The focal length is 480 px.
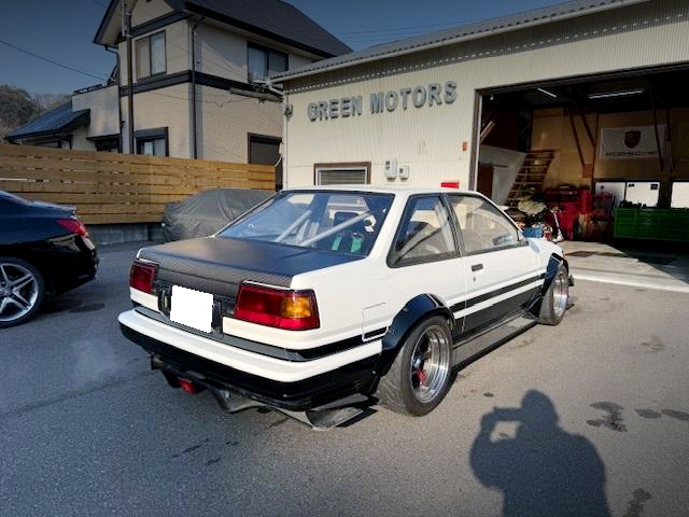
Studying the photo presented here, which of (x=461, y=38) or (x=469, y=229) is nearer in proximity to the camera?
(x=469, y=229)

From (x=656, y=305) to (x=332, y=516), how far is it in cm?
583

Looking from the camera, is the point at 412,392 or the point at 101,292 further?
the point at 101,292

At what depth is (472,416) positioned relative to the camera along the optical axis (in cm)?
312

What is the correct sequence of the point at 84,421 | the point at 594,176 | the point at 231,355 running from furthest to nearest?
the point at 594,176
the point at 84,421
the point at 231,355

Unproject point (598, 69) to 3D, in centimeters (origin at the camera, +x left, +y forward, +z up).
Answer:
(-393, 748, 293)

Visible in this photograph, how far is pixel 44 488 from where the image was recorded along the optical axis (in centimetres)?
231

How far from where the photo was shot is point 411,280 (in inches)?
118

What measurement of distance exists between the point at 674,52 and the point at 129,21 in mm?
15681

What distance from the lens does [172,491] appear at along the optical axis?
7.59 feet

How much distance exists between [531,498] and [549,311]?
10.1 feet

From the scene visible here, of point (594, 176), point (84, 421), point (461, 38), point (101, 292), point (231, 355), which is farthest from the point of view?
point (594, 176)

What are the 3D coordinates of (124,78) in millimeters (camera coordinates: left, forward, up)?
(8355, 18312, 6844)

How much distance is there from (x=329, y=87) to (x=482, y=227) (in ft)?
26.1

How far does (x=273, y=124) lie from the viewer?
729 inches

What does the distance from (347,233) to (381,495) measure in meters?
1.56

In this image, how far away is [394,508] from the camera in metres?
2.22

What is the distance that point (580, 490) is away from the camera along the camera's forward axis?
2359 millimetres

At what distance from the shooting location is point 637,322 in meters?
5.45

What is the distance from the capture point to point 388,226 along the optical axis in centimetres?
304

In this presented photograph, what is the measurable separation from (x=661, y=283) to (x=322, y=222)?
6661 millimetres

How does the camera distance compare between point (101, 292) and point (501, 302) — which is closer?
point (501, 302)

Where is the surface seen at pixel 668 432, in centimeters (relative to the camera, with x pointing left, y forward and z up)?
(-199, 296, -107)
